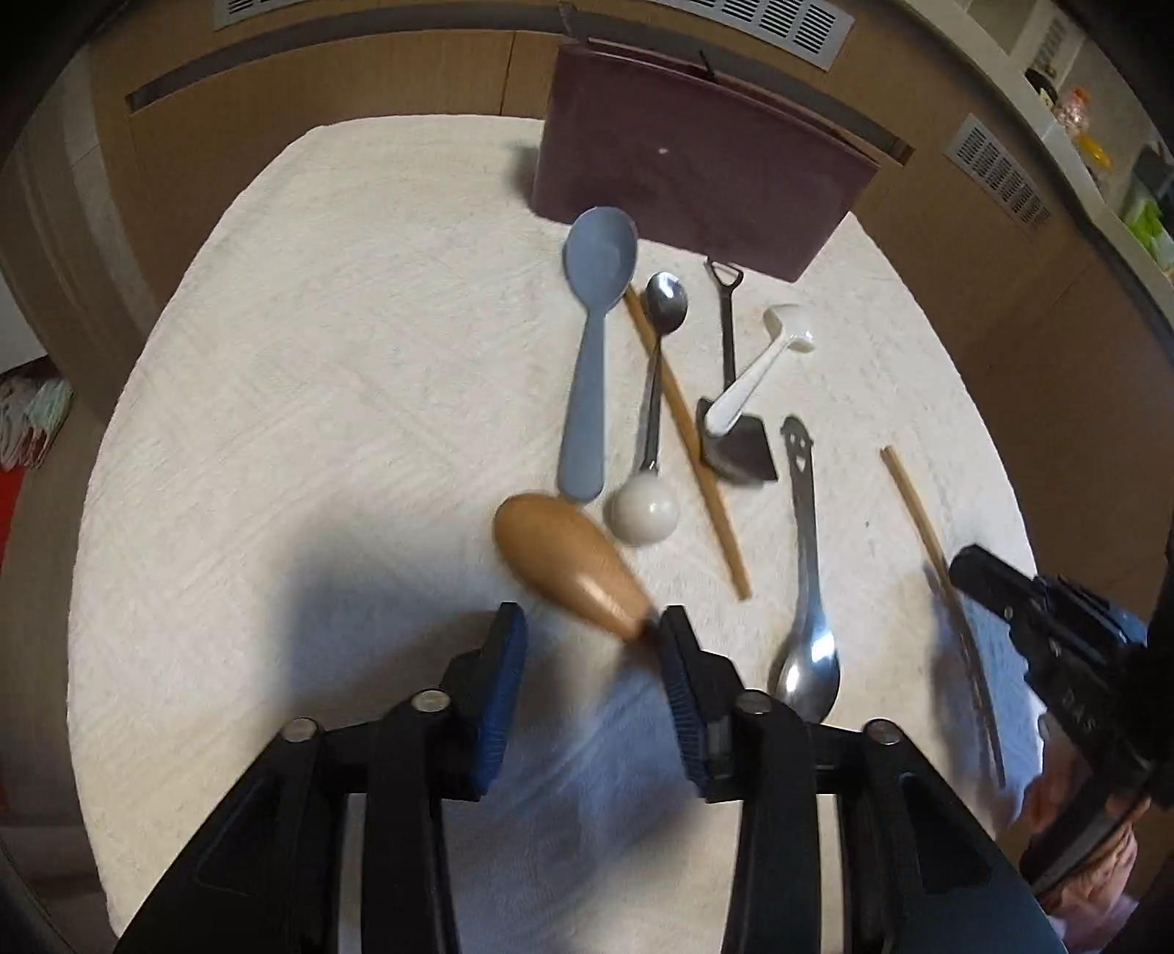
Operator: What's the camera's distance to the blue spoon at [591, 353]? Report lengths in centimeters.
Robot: 17.7
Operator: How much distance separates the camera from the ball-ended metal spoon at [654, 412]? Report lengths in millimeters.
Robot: 171
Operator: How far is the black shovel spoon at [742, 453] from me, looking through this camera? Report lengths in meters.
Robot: 0.169
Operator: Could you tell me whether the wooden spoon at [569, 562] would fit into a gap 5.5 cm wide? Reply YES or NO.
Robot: YES
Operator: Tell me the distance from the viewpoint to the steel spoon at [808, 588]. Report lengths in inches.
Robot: 6.1
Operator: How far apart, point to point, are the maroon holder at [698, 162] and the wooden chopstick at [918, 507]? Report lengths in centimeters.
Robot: 21.0
